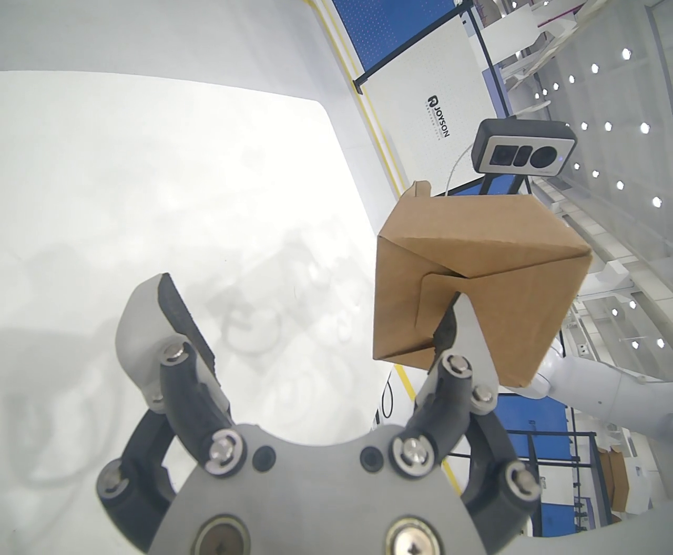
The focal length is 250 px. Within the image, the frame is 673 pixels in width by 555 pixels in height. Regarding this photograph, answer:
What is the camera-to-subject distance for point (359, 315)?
1.650 ft

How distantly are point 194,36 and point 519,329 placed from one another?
1.662 m

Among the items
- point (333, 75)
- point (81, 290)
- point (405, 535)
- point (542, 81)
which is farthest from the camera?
point (542, 81)

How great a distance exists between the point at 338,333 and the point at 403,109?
2808 mm

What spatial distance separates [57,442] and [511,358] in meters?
0.279

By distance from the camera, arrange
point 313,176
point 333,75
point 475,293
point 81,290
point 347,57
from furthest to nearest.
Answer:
point 347,57, point 333,75, point 313,176, point 81,290, point 475,293

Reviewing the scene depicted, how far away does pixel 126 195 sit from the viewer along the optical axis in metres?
0.215

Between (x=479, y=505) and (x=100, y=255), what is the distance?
264 mm

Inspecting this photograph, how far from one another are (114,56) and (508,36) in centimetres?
502.5

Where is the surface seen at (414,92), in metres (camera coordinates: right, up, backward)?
(0.890, 1.810, -2.319)

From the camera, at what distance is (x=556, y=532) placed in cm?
272.3

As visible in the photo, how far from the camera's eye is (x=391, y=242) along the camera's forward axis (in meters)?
0.118

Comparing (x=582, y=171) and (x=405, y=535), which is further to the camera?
(x=582, y=171)

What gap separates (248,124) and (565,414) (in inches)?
172.82

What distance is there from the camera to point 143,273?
0.703 feet

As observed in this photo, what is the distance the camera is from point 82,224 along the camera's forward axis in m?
0.185

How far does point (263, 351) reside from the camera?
0.300 metres

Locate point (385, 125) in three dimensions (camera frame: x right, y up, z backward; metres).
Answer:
(0.673, 1.646, -2.588)

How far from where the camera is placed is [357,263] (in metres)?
0.533

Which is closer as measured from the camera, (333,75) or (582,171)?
(333,75)

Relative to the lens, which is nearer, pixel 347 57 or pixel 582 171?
pixel 347 57

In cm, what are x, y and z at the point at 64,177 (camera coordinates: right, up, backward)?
(-19.9, 8.1, -18.0)

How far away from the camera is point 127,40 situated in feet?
2.723
